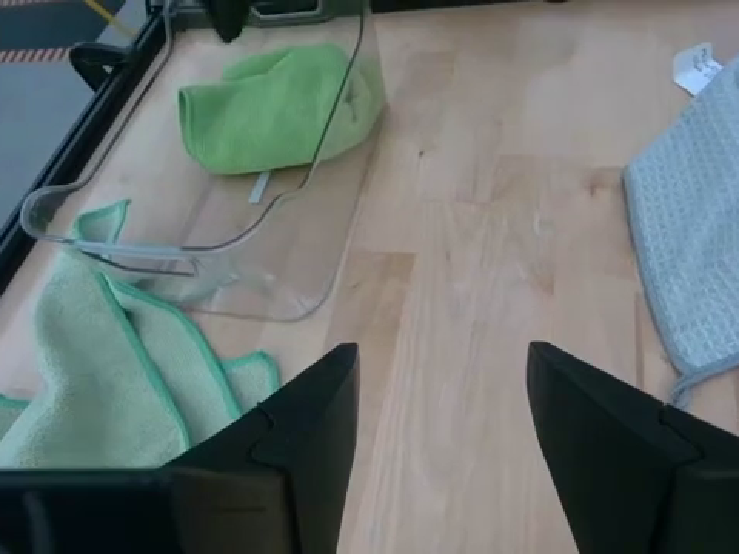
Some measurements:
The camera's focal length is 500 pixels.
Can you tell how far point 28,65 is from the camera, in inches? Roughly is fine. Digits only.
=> 99
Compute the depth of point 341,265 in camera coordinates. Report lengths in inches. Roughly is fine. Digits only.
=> 14
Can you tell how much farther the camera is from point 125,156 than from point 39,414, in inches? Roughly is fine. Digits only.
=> 7
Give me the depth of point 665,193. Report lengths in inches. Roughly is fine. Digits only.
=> 12
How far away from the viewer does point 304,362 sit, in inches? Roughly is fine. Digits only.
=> 13
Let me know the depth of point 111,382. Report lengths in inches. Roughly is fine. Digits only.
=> 13
